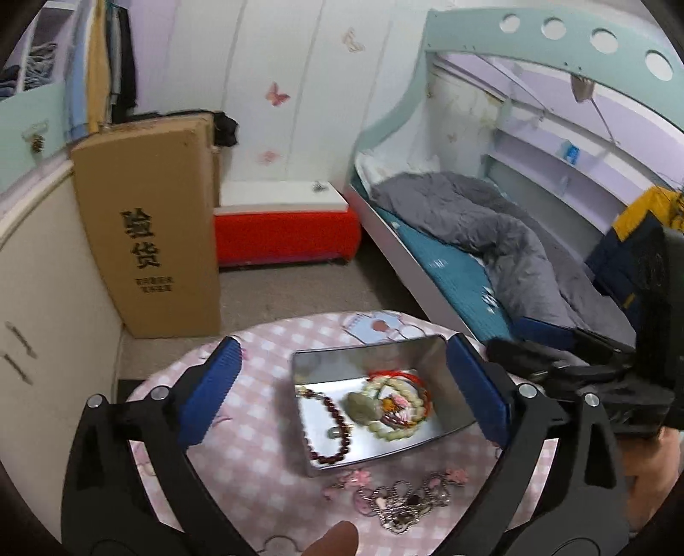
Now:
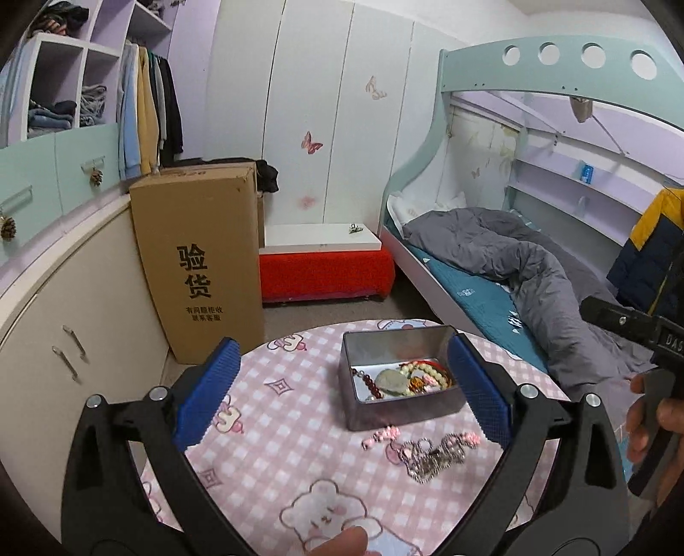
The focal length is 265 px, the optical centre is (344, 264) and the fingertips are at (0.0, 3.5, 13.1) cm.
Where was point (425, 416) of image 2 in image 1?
[403, 452]
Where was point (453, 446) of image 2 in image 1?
[436, 488]
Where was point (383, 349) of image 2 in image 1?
[347, 362]
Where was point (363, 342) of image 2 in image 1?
[320, 356]
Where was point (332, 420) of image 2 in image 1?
[283, 462]
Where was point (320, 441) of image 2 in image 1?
[270, 490]
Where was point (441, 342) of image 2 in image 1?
[426, 352]
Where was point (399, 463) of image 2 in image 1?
[370, 514]
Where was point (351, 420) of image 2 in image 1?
[308, 463]
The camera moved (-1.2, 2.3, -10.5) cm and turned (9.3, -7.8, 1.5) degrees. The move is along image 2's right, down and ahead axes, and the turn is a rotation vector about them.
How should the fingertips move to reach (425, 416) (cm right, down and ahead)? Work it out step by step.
Same point in image 1: (403, 452)
Lens distortion: too large to triangulate
Depth by eye: about 25.1 cm
Right of the camera: about 9.1 cm
Down from the camera: about 17.0 cm
From the fingertips = (right, down, depth) - fingertips = (9.1, 17.0, 25.1) - (0.0, 3.5, 13.1) = (9.1, 13.5, 12.0) cm
Between the fingers? no
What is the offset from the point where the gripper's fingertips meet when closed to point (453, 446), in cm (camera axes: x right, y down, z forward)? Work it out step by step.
Same point in image 1: (436, 488)
Lens distortion: too large to triangulate
Depth by eye: about 22.4 cm
Right of the camera: about 12.1 cm
Down from the camera: about 20.2 cm
From the fingertips = (right, down, depth) - fingertips = (12.1, 20.2, 22.4) - (0.0, 3.5, 13.1) = (12.1, 16.7, 9.3) cm
Between the fingers? no
